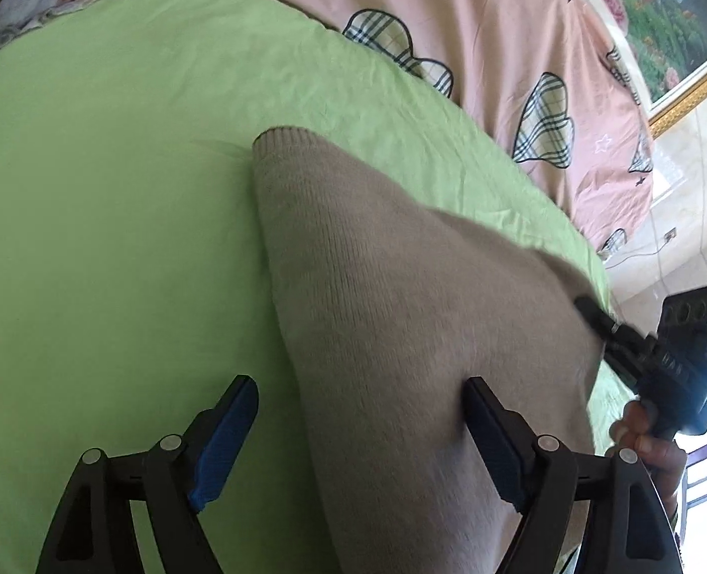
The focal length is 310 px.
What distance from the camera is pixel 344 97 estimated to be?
0.884 feet

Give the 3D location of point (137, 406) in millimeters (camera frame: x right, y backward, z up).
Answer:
(-81, -88, -44)

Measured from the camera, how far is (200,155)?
0.15m

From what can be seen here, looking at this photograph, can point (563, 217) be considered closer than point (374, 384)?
No

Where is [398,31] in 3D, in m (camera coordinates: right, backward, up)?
(0.061, -0.322, 0.359)

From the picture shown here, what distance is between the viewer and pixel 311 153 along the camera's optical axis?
150 mm

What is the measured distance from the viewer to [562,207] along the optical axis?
616 millimetres

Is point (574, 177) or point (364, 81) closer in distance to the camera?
point (364, 81)

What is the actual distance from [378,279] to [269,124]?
0.16 metres

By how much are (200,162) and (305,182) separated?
67 mm

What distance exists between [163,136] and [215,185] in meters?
0.05

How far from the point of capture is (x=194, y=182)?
5.60 inches

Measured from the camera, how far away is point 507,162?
49.4 cm

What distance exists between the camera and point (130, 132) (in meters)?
0.13

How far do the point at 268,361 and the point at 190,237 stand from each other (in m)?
0.07

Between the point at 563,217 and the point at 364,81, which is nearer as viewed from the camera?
the point at 364,81

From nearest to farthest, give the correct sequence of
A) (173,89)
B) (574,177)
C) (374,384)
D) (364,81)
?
(374,384)
(173,89)
(364,81)
(574,177)

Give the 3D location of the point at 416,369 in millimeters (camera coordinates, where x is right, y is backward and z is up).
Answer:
(22, -103, -28)

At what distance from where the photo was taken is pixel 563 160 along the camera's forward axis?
496 millimetres

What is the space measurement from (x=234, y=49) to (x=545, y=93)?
0.49 metres

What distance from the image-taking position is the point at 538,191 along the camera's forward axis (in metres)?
0.56

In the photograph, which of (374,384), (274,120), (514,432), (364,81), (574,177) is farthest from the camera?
(574,177)

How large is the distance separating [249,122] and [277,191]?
0.290 ft
